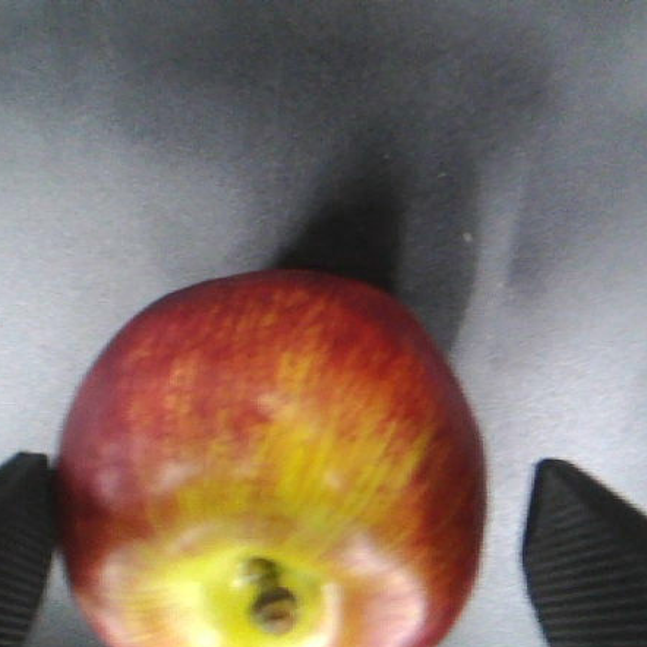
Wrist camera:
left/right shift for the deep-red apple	left 0.003 m
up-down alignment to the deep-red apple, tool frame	up 0.017 m
